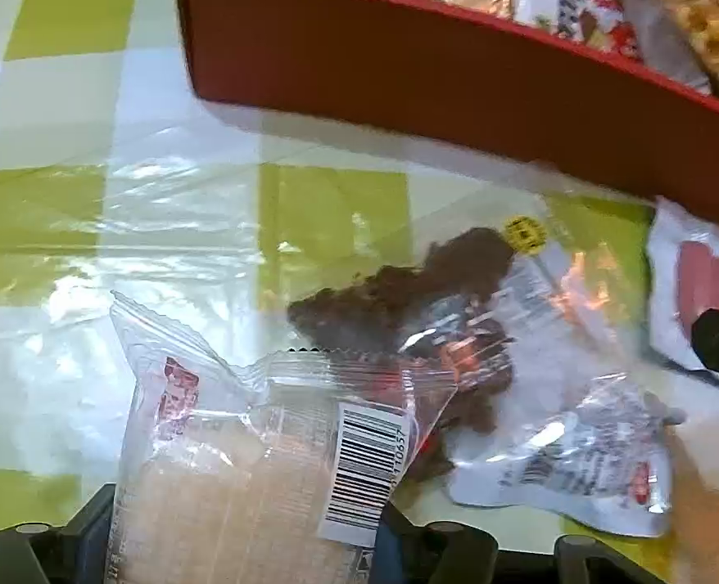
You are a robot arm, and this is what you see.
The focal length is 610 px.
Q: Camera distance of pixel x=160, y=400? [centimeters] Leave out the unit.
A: 14.6
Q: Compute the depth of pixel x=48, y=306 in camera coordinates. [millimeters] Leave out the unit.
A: 192
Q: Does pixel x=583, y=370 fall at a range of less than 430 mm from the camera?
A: Yes
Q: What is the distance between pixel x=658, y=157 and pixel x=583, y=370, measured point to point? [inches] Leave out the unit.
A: 3.7
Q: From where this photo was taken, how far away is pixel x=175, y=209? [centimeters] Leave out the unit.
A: 21.2
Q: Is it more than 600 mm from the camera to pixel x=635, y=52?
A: No
